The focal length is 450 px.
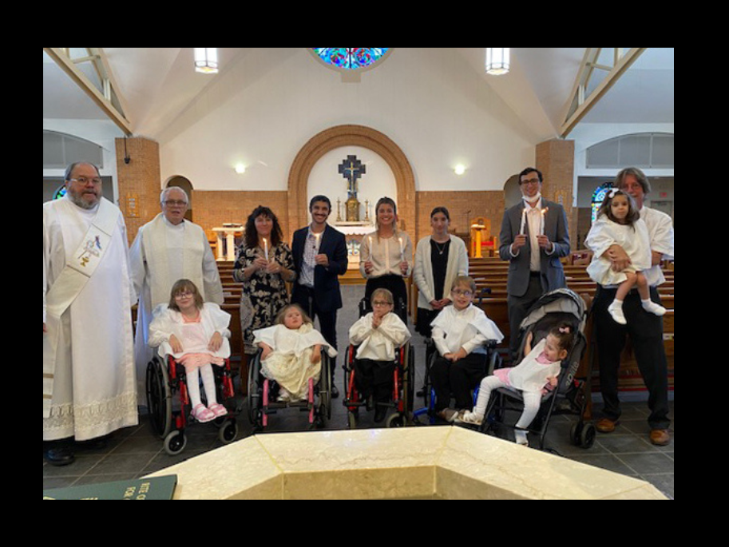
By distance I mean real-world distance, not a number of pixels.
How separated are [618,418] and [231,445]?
2.78 metres

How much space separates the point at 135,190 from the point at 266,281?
375 inches

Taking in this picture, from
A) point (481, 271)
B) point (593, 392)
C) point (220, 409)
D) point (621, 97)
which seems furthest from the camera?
point (621, 97)

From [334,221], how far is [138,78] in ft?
17.7

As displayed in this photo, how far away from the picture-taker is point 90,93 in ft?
28.4

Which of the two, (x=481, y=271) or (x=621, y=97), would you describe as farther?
(x=621, y=97)

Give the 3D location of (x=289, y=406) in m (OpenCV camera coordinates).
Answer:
(-0.47, 0.83, 2.85)

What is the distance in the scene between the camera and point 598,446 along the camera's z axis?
2.84m

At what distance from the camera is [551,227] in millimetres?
3270

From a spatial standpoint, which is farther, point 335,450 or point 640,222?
point 640,222

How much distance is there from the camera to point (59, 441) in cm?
283

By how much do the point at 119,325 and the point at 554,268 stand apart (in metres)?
2.99

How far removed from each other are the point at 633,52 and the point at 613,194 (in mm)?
6983

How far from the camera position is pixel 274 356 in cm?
298

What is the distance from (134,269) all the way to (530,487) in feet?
9.59

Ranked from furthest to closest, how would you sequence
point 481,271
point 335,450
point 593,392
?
point 481,271 → point 593,392 → point 335,450

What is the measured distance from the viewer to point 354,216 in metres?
12.1

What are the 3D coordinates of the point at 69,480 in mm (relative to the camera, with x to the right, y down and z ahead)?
(-1641, 1151, 2512)

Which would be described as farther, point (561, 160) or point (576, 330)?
point (561, 160)

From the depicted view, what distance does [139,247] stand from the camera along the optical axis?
10.5 feet

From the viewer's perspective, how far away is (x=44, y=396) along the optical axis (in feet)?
8.69

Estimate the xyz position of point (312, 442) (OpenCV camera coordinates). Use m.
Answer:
(-0.17, 0.54, 1.44)

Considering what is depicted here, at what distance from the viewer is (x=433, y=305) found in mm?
3554
